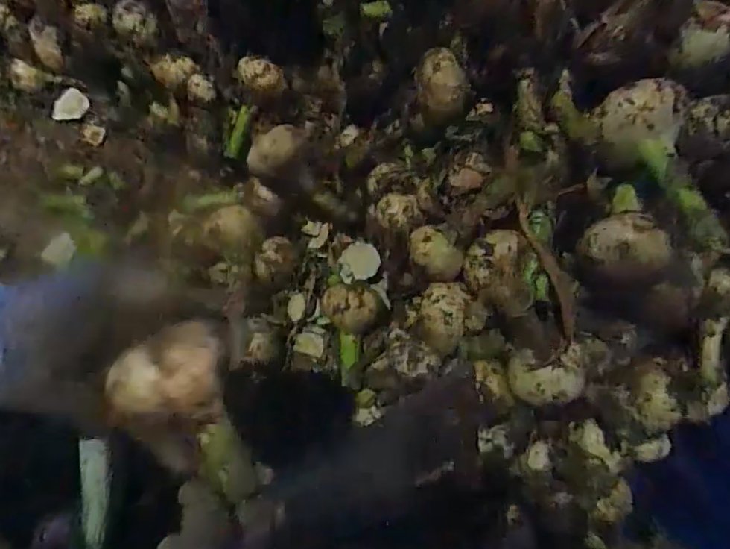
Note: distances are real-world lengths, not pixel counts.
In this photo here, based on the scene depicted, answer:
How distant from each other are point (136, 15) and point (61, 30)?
0.164 m

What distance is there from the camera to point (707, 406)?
36.3 cm

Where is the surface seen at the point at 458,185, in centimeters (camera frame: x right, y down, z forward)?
(7.3, -7.0, 37.6)

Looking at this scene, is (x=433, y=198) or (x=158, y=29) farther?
(x=158, y=29)

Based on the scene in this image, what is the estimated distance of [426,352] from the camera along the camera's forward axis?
0.466m

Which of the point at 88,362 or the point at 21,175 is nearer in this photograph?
the point at 88,362

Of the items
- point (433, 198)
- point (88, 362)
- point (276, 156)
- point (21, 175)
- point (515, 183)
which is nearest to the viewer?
point (88, 362)

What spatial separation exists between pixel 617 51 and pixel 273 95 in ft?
0.992

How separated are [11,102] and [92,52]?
4.96 inches

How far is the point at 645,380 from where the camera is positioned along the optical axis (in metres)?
0.355

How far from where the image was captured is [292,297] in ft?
1.613

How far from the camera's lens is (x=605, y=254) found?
308 mm

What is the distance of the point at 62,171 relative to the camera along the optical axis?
54.8 cm

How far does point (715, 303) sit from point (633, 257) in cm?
10.7

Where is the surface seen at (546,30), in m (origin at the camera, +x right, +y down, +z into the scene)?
(0.119, -0.159, 0.313)

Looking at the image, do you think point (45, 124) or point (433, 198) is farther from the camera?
point (45, 124)

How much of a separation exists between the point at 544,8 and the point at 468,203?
0.446 ft

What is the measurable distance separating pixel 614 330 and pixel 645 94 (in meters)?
0.166

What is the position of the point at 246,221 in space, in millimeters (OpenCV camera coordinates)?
(-112, -50, 454)

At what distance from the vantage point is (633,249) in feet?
0.981

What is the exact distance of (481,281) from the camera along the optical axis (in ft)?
1.208

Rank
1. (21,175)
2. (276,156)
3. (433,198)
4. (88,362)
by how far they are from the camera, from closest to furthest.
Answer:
(88,362) → (433,198) → (276,156) → (21,175)

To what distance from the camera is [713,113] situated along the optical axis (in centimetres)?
32.7
